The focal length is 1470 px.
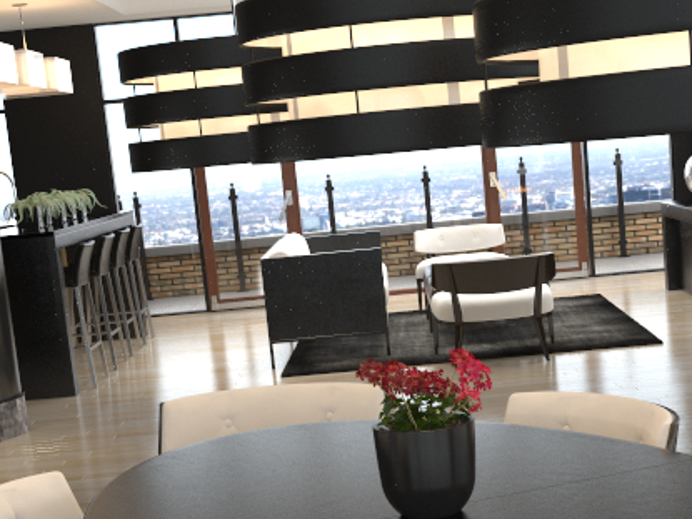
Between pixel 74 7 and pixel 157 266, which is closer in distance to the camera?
pixel 74 7

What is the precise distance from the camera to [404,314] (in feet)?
40.4

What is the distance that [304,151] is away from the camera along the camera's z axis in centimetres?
235

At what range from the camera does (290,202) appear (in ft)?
45.9

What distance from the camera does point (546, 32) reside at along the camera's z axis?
1.54 m

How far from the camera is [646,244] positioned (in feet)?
46.2

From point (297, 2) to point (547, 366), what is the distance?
22.6 ft

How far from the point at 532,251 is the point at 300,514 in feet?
37.6

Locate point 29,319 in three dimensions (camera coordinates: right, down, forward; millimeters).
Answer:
(-2034, 394, 9584)

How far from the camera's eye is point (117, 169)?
1412 cm

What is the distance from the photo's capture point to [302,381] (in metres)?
9.33

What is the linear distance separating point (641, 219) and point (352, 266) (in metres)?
5.00

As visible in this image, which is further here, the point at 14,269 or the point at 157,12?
the point at 157,12

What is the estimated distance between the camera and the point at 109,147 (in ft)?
46.1

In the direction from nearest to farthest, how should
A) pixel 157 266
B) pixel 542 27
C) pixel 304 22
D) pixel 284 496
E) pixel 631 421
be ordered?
pixel 542 27 → pixel 304 22 → pixel 284 496 → pixel 631 421 → pixel 157 266

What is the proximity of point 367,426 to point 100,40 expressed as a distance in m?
11.0

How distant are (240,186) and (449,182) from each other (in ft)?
9.18

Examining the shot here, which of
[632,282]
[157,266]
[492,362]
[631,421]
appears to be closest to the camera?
[631,421]

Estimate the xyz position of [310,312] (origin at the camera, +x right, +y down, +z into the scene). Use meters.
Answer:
(-0.23, 0.36, 9.94)

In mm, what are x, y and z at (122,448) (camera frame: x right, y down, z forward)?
(-1163, 982, 7662)

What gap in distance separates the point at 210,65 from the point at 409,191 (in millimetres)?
12822

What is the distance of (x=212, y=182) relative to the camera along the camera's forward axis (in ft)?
46.0

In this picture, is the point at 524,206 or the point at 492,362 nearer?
the point at 492,362
